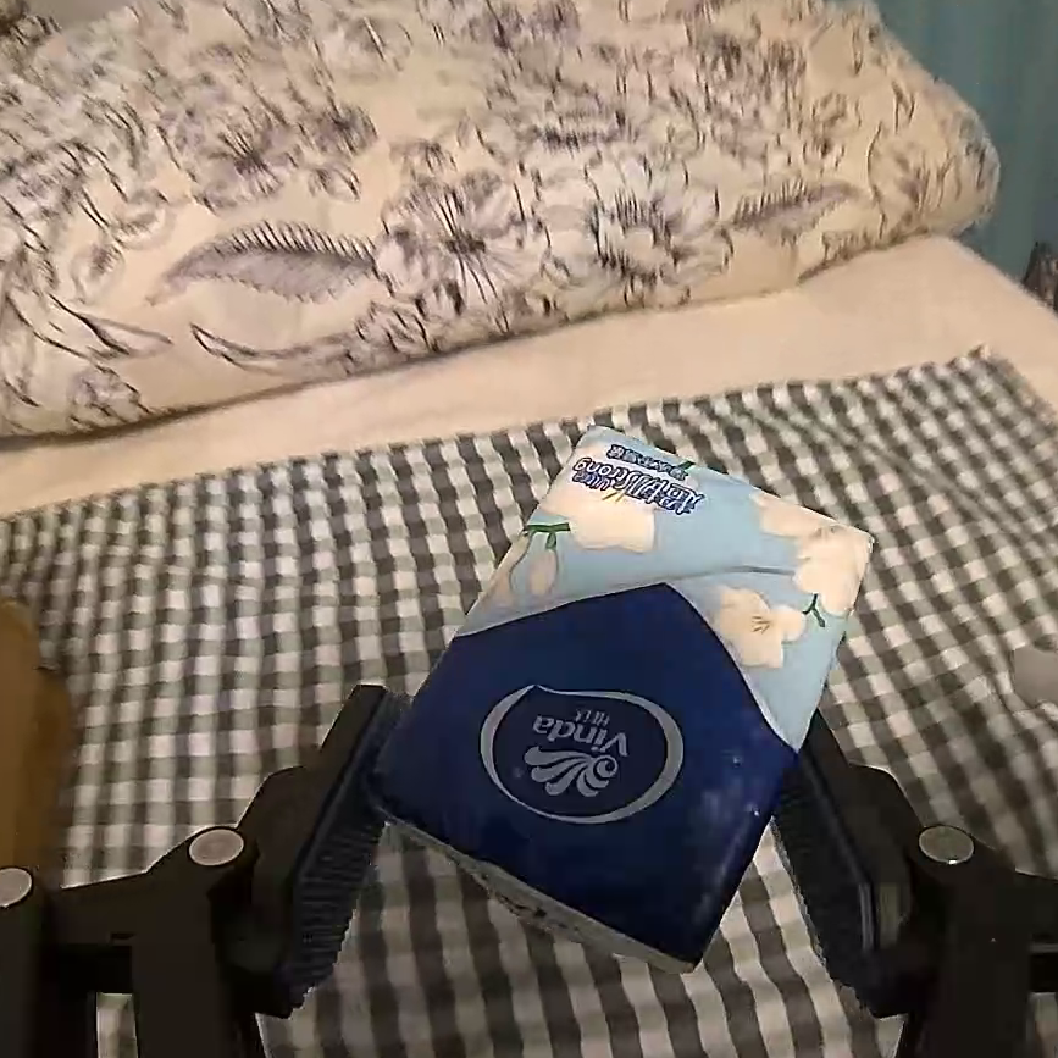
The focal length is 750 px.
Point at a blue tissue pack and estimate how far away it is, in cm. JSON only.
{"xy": [602, 740], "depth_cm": 9.2}
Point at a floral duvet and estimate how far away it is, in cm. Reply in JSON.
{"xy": [297, 166], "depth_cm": 39.3}
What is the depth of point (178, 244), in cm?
36.8
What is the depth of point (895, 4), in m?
1.018
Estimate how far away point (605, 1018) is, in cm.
19.9
